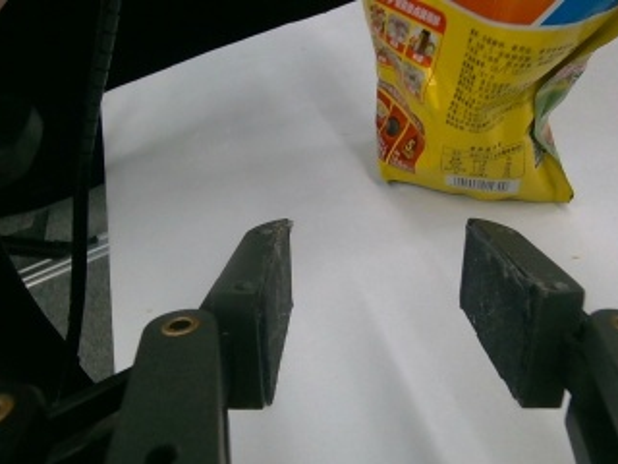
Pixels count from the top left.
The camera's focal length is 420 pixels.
(1) How far away from the viewer does the spot at pixel 265,366 sit (centimeters)?
Solution: 7.6 cm
(2) Tell me how far into the scene the spot at pixel 499,434 sits, measured from the camera. [centimeters]
Solution: 14.4 cm
(3) Estimate the camera's range to the spot at pixel 338,420. [centimeters]
Solution: 16.4 cm
(4) Judging from the image, how far is the spot at pixel 250,51 from the spot at pixel 559,437 (centimeters)?
Solution: 35.0 cm
